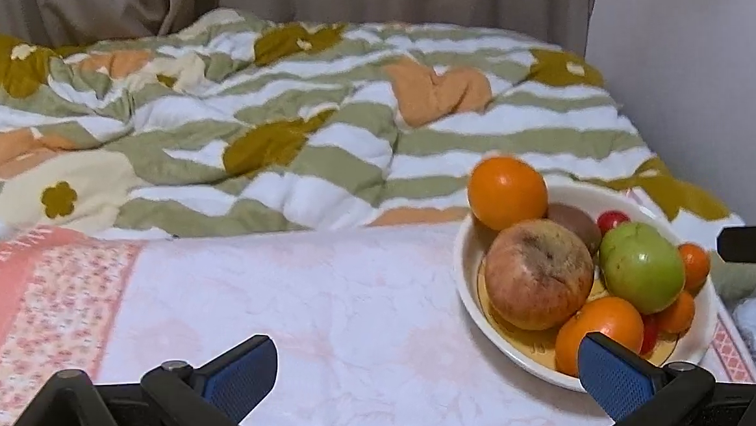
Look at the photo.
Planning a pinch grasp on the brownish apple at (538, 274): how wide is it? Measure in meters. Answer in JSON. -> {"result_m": 0.069}
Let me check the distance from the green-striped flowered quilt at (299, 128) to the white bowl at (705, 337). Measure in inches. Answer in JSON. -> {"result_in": 27.9}
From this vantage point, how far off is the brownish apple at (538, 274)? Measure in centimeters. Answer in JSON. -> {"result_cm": 28.3}
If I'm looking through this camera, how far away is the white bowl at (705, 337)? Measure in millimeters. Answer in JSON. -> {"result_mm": 291}
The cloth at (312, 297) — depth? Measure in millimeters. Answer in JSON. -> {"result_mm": 340}
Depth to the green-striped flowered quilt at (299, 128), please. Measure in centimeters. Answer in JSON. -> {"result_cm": 80.9}
